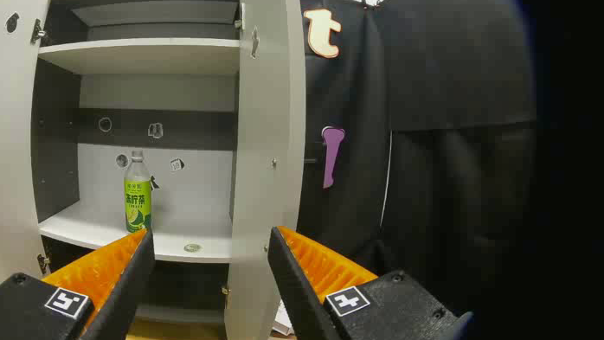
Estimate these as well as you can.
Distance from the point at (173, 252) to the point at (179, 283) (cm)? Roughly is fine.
Roughly 21cm.
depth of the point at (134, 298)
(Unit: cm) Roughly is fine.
Roughly 9cm.
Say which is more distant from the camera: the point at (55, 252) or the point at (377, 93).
The point at (377, 93).
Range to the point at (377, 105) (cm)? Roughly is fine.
Roughly 112cm.
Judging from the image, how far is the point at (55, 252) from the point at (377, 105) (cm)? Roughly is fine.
Roughly 130cm.
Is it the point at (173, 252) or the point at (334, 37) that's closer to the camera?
The point at (173, 252).
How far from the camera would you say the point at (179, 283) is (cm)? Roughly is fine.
Roughly 55cm.
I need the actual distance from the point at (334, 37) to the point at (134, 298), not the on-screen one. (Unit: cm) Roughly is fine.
Roughly 122cm.
